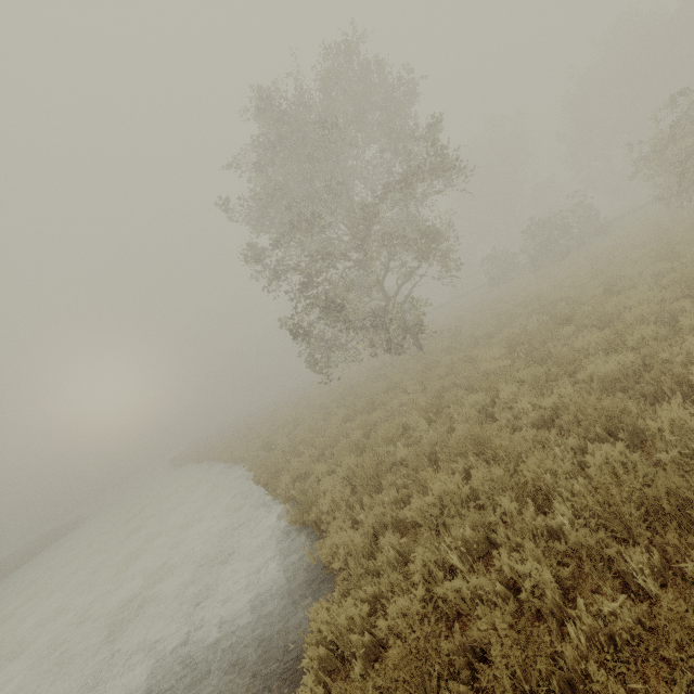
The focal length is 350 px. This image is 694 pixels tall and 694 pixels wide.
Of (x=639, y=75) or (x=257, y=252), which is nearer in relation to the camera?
(x=257, y=252)

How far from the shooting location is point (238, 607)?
6098mm

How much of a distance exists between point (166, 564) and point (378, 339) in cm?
1036

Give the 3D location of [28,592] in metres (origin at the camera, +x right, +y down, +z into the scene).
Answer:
(-15.79, 12.19, 17.22)

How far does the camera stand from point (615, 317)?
811cm

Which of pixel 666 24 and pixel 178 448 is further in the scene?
pixel 178 448

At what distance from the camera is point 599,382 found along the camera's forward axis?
581 cm

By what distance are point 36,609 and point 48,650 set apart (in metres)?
6.65

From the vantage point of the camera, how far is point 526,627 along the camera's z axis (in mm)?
3174

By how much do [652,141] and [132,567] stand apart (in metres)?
25.9

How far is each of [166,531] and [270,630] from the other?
38.9 ft

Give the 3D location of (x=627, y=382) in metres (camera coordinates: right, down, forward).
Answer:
(4.58, 0.58, 5.67)

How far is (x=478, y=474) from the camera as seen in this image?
5004mm

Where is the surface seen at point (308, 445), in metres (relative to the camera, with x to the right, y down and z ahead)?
(-1.35, 3.45, 12.19)

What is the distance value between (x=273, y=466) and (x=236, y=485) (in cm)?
432

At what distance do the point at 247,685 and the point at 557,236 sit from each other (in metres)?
28.3

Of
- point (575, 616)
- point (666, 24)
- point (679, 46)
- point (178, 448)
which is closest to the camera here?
point (575, 616)

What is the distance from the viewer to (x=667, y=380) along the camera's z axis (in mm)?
4785

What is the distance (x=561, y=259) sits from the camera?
80.0ft

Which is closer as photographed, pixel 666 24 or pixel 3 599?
pixel 3 599

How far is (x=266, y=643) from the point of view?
4828mm

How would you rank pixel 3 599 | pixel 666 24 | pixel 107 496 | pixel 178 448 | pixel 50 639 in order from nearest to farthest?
pixel 50 639
pixel 3 599
pixel 666 24
pixel 107 496
pixel 178 448

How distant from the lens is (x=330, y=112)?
13.9 metres
